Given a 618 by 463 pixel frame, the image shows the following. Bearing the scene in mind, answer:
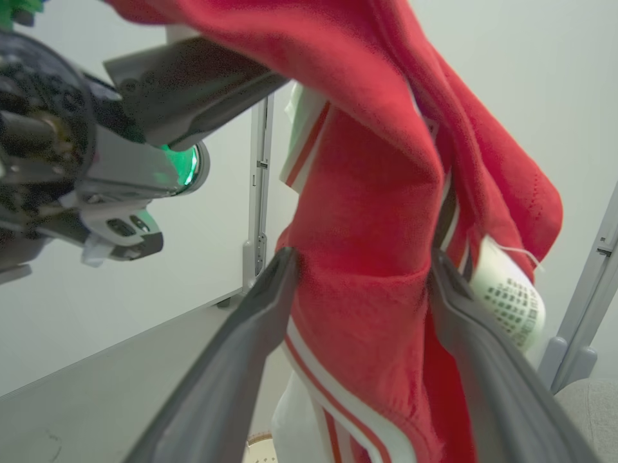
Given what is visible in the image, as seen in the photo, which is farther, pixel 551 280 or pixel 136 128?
pixel 551 280

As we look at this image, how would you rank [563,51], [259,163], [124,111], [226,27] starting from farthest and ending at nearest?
[259,163], [563,51], [124,111], [226,27]

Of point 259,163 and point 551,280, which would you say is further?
point 259,163

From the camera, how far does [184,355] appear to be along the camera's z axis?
35.71 inches

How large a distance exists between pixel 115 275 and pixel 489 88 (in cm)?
95.7

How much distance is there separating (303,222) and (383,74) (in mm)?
56

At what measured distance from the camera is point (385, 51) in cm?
8.9

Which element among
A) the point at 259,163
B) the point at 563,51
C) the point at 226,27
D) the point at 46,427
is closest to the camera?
the point at 226,27

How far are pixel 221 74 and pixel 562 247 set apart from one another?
32.05 inches

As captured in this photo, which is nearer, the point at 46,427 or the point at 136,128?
the point at 136,128

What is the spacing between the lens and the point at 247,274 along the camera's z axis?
108.2 cm

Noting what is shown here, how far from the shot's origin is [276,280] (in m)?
0.097

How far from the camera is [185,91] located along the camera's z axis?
10.9 centimetres

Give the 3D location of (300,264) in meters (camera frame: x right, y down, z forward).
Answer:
(-0.003, 0.012, 0.113)

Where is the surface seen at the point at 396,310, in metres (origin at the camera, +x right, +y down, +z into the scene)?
(0.028, 0.026, 0.099)

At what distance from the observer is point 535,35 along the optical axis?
1.983ft

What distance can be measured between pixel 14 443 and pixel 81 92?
0.874 metres

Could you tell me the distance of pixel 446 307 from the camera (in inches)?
3.26

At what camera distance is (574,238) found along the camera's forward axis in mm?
631

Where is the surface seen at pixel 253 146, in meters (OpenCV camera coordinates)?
(-0.168, -0.259, 0.995)

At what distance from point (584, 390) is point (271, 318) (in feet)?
1.920

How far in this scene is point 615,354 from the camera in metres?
0.617

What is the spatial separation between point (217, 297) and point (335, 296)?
979 mm
